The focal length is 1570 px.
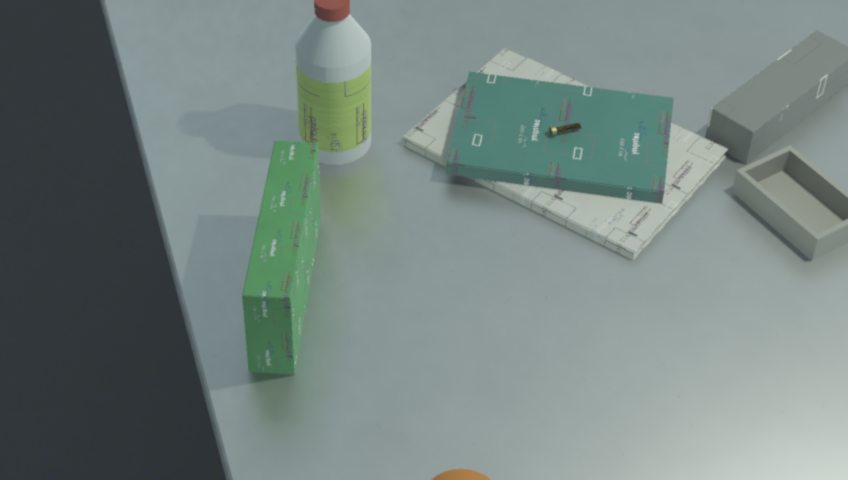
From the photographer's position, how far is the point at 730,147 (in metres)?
1.40

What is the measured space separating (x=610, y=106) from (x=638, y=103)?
2.6cm

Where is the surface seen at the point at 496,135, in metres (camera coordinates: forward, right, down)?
(1.386, 0.064, -0.093)

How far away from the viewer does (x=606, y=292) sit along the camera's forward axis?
128.4 cm

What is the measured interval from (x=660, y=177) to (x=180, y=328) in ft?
3.59

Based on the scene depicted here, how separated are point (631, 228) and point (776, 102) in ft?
0.65

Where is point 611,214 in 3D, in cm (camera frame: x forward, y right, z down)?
(133.6, 16.0, -2.2)

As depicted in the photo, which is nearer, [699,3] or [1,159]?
[699,3]

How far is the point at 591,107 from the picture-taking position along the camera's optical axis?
1417 mm

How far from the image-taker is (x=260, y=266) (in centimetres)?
117.4

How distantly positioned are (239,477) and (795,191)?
55.8cm

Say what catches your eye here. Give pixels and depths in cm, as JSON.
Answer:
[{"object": "book", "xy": [567, 160], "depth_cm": 136.4}, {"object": "box", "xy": [779, 97], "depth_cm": 140.8}]

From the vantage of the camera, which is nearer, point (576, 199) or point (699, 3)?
point (576, 199)

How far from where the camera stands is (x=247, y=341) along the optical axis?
1189 mm

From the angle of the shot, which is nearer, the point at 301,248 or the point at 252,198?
the point at 301,248

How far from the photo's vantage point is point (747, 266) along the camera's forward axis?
1.31m

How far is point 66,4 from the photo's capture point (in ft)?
9.28

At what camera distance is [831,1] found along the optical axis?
62.25 inches
